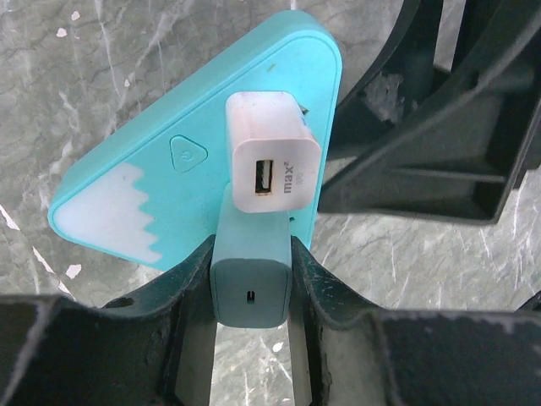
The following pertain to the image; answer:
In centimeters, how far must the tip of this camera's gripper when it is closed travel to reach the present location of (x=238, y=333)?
10.2

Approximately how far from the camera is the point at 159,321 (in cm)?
6.3

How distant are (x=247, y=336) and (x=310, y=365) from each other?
15.9cm

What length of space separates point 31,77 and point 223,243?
131mm

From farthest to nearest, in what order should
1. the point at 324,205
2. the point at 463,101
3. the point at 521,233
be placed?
the point at 521,233
the point at 324,205
the point at 463,101

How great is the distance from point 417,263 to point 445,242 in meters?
0.03

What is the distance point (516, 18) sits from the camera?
0.361 ft

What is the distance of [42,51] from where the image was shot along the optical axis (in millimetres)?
158

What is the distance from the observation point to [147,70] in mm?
175

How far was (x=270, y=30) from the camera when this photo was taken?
0.361 ft

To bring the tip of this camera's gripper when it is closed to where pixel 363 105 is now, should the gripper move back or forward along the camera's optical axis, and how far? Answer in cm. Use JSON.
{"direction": "forward", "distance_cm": 4.5}

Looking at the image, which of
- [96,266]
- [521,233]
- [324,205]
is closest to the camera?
[324,205]

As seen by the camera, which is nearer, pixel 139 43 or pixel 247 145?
pixel 247 145

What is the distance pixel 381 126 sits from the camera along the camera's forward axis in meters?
0.20

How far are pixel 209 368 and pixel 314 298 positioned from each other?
0.06 m

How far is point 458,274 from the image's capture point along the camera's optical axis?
288 millimetres

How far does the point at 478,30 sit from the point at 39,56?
0.681 feet

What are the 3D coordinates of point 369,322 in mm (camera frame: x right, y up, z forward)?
(12, -14, 39)

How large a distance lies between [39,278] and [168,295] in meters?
0.14

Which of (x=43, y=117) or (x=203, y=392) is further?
(x=43, y=117)

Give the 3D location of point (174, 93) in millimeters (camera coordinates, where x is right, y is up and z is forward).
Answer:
(-36, 43, 125)

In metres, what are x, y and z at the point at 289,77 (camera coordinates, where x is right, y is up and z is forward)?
(0.007, 0.043, 0.111)

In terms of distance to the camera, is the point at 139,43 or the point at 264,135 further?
the point at 139,43

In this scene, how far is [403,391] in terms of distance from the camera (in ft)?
0.12

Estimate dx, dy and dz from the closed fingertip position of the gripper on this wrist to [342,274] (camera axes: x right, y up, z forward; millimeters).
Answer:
(53, -32, 94)

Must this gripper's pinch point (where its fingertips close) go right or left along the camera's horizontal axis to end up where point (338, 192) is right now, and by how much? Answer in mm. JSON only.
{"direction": "right", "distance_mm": 31}

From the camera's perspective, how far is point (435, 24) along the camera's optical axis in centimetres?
17.3
